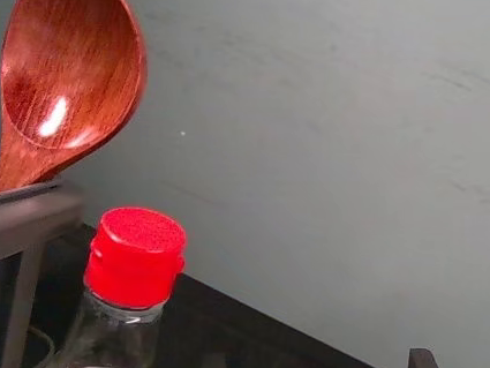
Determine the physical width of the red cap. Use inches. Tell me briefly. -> About 1.1 inches.
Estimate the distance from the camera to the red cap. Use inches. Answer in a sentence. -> It's 5.4 inches away.
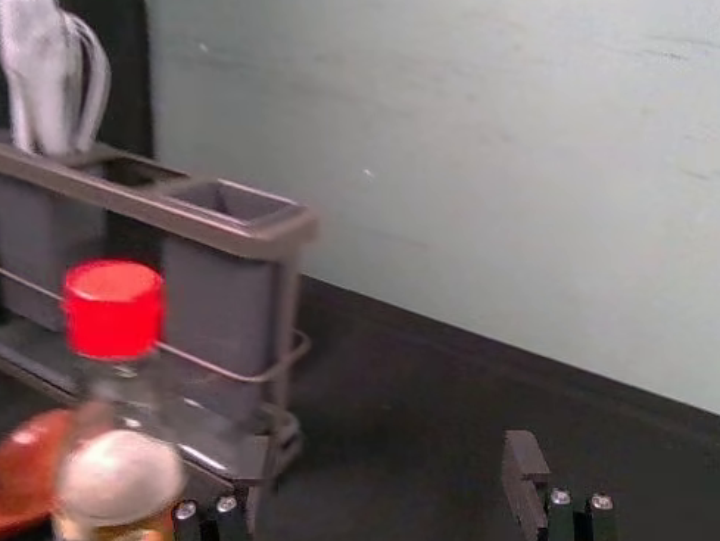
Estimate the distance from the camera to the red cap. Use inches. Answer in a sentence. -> It's 7.0 inches away.
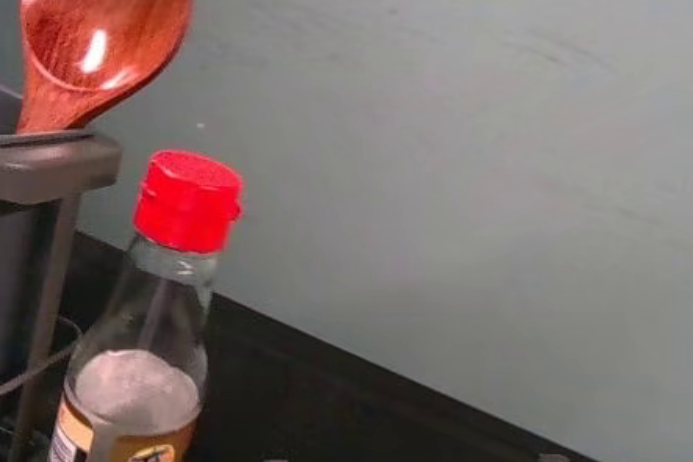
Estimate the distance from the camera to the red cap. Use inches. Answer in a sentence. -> It's 6.9 inches away.
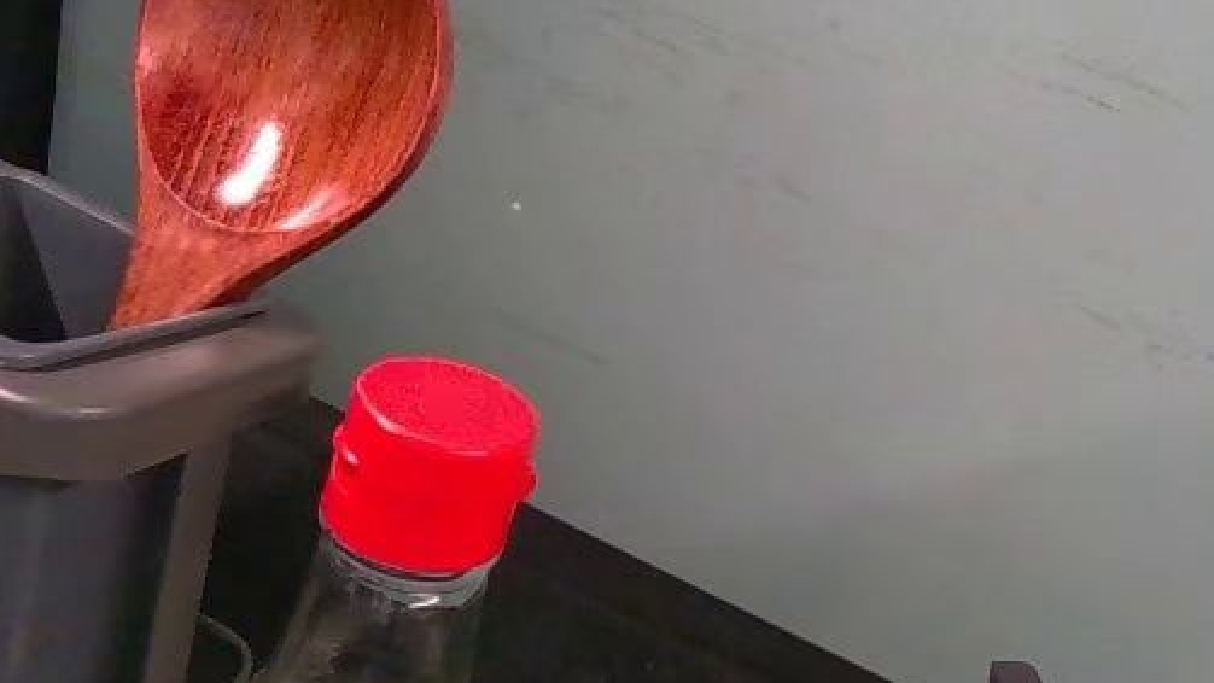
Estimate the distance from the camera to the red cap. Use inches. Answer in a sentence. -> It's 5.2 inches away.
